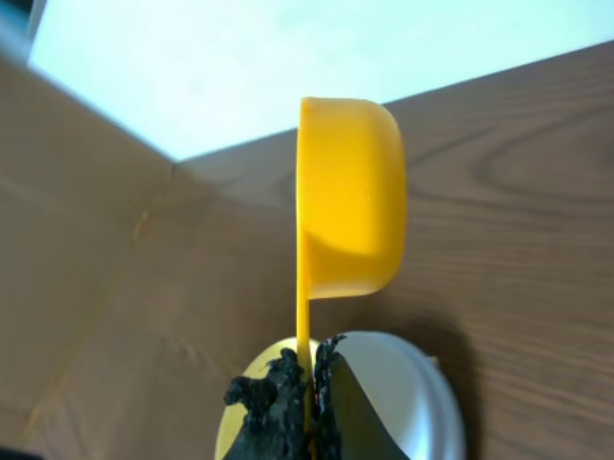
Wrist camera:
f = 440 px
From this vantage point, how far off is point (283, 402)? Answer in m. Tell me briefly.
The camera is separated from point (283, 402) by 0.077m.
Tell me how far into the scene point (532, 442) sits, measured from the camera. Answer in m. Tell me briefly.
In this image, the depth of point (532, 442) is roughly 0.244m.
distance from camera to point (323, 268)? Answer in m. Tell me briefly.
In camera coordinates, point (323, 268) has a depth of 0.118m.
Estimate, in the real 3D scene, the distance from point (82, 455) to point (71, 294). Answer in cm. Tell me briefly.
The distance from point (82, 455) to point (71, 294) is 36.4cm.
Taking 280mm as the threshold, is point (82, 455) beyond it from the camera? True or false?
True.
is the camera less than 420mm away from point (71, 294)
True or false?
False.
